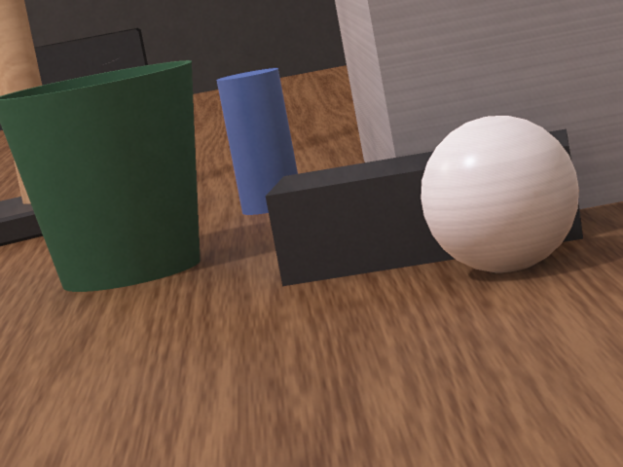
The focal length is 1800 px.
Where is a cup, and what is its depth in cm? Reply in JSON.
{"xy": [110, 172], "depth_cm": 76.1}
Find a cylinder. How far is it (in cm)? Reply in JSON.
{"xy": [257, 134], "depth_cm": 90.8}
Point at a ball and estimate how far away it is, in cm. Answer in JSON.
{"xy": [499, 194], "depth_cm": 62.5}
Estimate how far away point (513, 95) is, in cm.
74.9
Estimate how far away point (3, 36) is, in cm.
100.0
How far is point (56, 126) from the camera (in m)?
0.756
